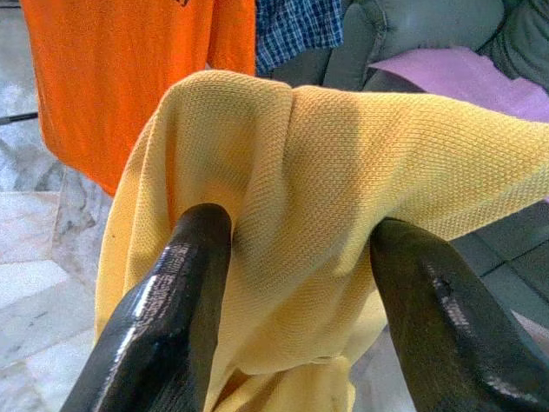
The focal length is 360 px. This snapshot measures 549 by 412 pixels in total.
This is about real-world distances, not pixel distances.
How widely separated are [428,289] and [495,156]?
0.126 feet

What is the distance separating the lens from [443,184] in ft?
0.284

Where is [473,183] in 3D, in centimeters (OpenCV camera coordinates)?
(4.9, -0.5, 8.5)

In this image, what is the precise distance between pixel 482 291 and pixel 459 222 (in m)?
0.034

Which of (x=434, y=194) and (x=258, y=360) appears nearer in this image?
(x=434, y=194)

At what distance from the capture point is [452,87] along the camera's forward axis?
34.20 inches

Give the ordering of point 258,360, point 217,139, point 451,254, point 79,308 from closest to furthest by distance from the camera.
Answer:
point 451,254, point 217,139, point 258,360, point 79,308

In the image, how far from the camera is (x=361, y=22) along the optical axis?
0.984 m

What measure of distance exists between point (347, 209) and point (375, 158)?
1.4cm

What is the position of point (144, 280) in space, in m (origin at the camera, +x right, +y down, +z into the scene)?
(-0.024, 0.014, 0.064)

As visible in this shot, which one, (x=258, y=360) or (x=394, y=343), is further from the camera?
(x=258, y=360)

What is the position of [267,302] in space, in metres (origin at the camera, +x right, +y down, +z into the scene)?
(-0.002, 0.029, 0.104)

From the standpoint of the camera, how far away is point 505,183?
0.271 ft

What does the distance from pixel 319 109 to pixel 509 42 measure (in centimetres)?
135.1

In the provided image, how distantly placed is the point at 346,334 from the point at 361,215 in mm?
55

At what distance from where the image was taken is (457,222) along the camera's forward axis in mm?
93

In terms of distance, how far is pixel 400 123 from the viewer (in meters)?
0.083

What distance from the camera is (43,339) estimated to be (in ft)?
2.319

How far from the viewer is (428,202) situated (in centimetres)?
9.0

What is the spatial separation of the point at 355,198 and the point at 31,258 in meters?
0.927

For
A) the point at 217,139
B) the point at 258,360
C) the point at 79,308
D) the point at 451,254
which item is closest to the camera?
the point at 451,254

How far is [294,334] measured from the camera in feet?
0.379

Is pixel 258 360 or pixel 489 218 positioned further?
pixel 258 360
